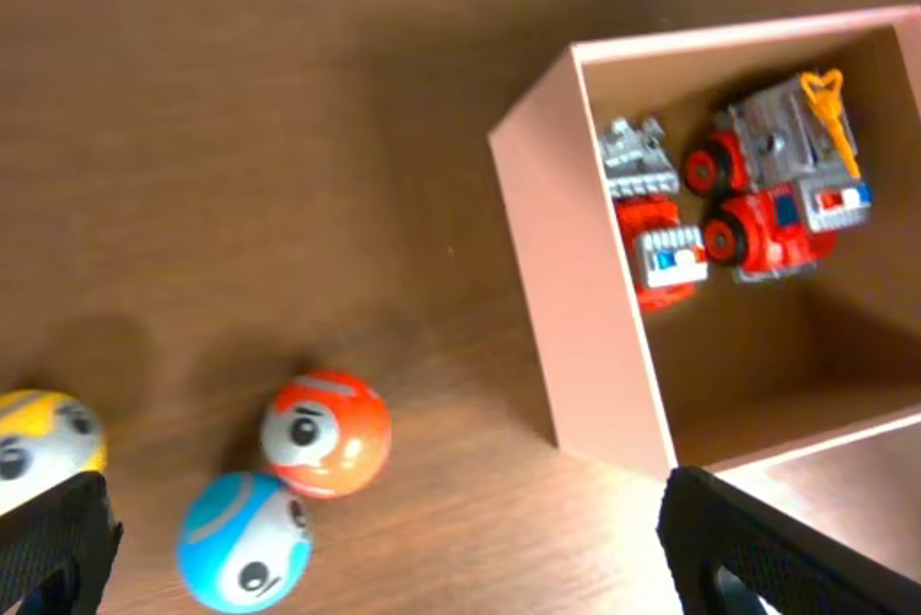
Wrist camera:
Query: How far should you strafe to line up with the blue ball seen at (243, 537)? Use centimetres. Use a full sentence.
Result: The left/right displacement of the blue ball seen at (243, 537) relative to the tool tip is 6.1 centimetres left.
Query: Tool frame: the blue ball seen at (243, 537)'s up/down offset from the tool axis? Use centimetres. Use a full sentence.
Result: From the hand camera's perspective, the blue ball seen at (243, 537) is offset from the gripper centerline by 12.0 centimetres down.
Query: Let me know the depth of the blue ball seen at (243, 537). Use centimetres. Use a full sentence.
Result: The camera sees the blue ball seen at (243, 537) at a depth of 23.5 centimetres.
